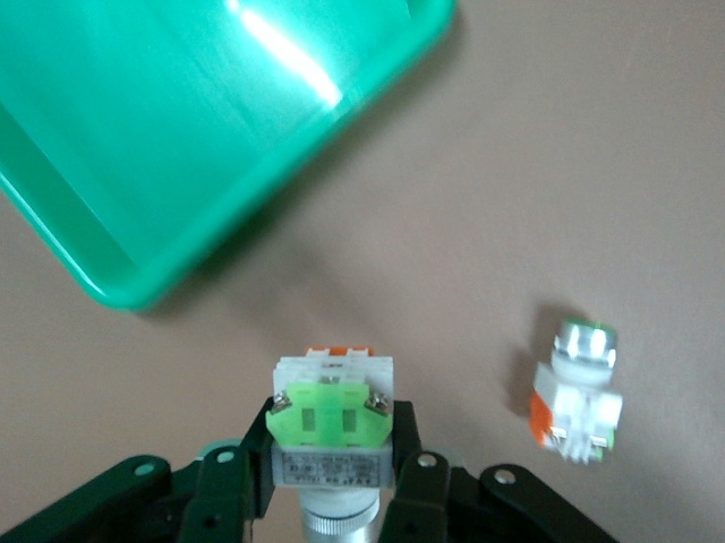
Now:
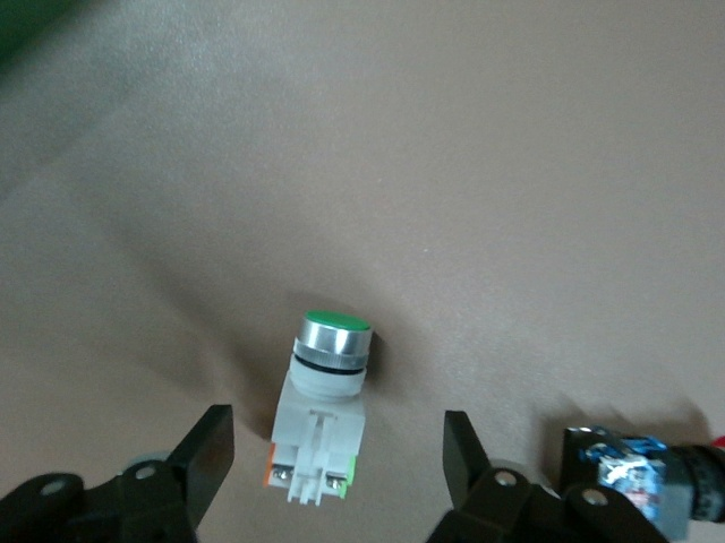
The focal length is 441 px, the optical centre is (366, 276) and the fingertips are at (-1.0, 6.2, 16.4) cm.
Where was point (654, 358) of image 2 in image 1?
out of view
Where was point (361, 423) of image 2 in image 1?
[619, 404]
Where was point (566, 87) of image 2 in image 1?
out of view
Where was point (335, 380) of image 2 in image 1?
[593, 369]
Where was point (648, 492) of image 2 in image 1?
out of view
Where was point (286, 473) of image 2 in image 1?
[561, 436]
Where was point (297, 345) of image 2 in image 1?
[558, 341]
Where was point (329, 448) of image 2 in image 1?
[595, 420]
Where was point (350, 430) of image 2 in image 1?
[610, 408]
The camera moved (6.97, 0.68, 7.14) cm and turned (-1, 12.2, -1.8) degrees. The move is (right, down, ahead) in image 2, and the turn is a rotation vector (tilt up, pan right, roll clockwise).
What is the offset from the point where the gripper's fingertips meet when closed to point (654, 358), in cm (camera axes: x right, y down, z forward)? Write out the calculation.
In image 1: out of view, so can't triangulate
Depth by eye ≈ 19.1 cm
Right of the camera = (x − centre x) × depth / focal length = (654 − 366) × 19.1 / 441 = 12.5 cm
Down from the camera = (y − centre y) × depth / focal length = (358 − 276) × 19.1 / 441 = 3.6 cm
Offset = (right, down, depth) − fingertips = (12.5, 3.6, 19.1) − (-1.0, 6.2, 16.4) = (13.5, -2.6, 2.7) cm
Between the fingers? no
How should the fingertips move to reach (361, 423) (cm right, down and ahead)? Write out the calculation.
In image 1: (619, 404)
Lens distortion: small
Without the rotation = (619, 404) rotated by (1, -12.2, 1.8) degrees = (502, 390)
Shift in x = 502 − 361 = 141 px
Pixels from centre = 502 − 366 = 136 px
Depth = (focal length × move right − pixels from centre × move ahead) / shift = (441 × 6.97 − 136 × 7.14) / 141 = (3073.77 − 971.04) / 141 = 2102.73 / 141 = 14.9 cm
Right of the camera = (x − centre x) × depth / focal length = (361 − 366) × 14.9 / 441 = -0.2 cm
Down from the camera = (y − centre y) × depth / focal length = (423 − 276) × 14.9 / 441 = 5.0 cm
Offset = (right, down, depth) − fingertips = (-0.2, 5.0, 14.9) − (-1.0, 6.2, 16.4) = (0.8, -1.2, -1.5) cm
Between the fingers? maybe
